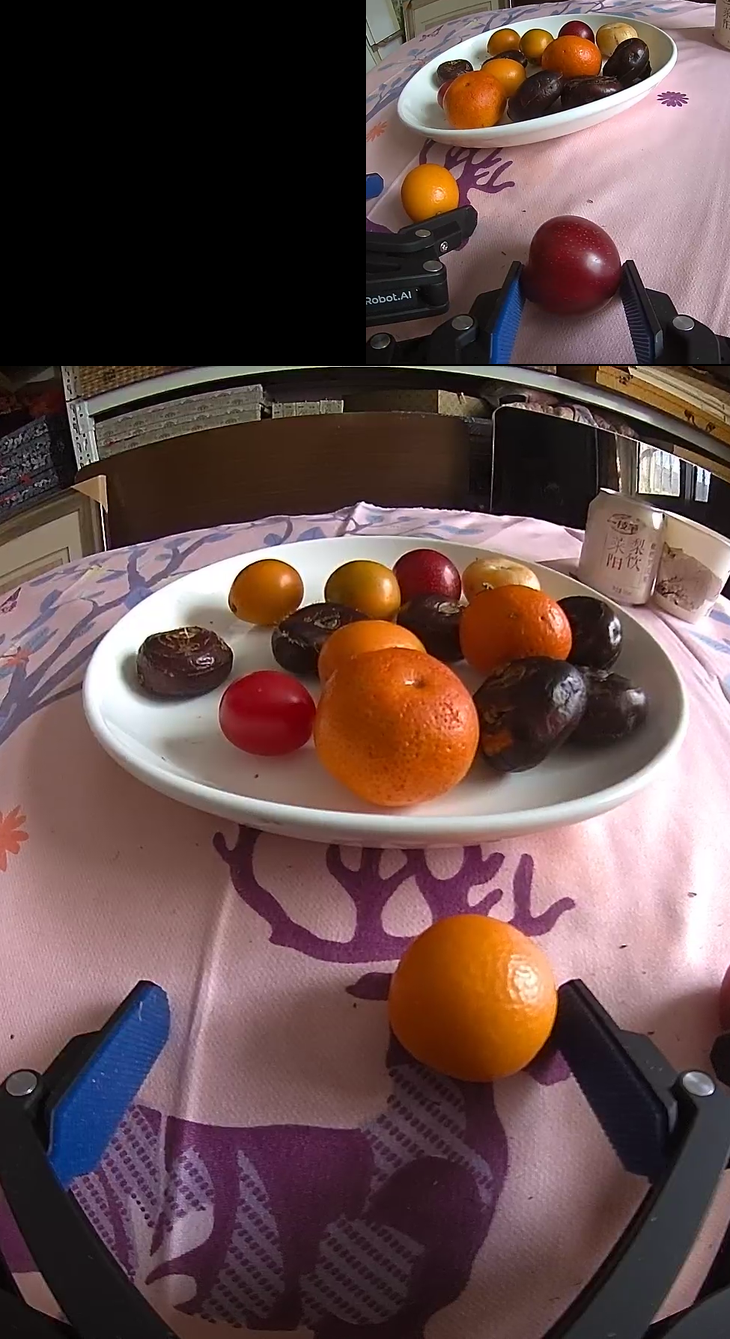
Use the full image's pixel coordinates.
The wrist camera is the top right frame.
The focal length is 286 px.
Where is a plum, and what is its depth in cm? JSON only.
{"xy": [572, 264], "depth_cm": 9.8}
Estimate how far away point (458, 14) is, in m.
1.01
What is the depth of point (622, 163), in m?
0.17
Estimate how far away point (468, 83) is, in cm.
17.3
